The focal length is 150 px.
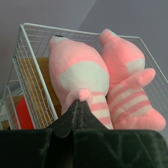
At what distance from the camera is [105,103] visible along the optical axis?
0.192m

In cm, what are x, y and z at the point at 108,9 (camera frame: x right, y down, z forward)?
(9.2, -28.0, 55.2)

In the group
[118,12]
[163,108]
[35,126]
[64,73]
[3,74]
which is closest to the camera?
[64,73]

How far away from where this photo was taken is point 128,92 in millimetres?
232

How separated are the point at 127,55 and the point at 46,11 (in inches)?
9.94

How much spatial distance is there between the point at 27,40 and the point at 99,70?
0.326 feet

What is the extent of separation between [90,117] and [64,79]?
8.4 cm

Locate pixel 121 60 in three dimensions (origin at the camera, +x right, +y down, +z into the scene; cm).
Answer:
(5.9, -3.7, 23.2)

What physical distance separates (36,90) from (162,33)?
1.547 feet

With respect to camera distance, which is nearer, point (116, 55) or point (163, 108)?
point (116, 55)

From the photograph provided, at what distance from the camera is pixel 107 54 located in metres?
0.247

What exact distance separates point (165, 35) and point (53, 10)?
1.227 ft

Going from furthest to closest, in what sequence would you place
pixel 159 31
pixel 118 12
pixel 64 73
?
pixel 118 12, pixel 159 31, pixel 64 73

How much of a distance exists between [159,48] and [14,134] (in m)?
0.585

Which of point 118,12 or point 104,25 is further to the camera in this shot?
point 104,25

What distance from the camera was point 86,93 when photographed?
143mm

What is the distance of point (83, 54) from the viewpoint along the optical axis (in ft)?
0.609

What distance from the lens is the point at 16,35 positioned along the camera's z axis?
0.353m

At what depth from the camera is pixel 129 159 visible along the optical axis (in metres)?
0.030

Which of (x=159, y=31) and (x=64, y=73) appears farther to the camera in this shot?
(x=159, y=31)

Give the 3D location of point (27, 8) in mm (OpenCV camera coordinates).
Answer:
(-118, -158, 311)

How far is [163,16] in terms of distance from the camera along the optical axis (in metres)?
0.466

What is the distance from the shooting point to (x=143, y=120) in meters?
0.211
